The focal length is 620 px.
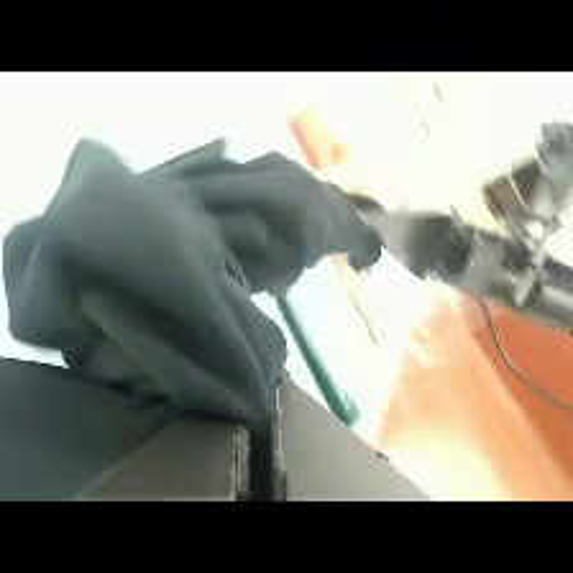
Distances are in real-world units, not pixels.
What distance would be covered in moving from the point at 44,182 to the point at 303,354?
19.66 inches

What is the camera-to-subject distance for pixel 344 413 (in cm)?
100.2

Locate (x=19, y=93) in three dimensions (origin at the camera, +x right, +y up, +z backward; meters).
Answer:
(-0.292, 0.240, -0.724)

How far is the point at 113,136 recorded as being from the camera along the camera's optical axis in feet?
2.78

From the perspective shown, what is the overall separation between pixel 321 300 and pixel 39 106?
0.57 m

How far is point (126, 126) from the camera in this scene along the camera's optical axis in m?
0.88

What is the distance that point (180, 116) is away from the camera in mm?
1015

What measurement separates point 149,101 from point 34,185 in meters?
0.34

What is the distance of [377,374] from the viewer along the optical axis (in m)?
1.16

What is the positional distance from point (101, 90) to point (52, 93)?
104mm

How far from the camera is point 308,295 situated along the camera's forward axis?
107.0cm

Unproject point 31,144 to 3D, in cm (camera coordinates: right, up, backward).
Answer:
(-27.1, 17.6, -71.0)

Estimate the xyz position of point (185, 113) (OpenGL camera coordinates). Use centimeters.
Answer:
(-13.7, 30.8, -103.3)

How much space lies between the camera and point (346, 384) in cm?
105.2

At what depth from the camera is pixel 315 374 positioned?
1.02 metres

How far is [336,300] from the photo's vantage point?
114.6cm
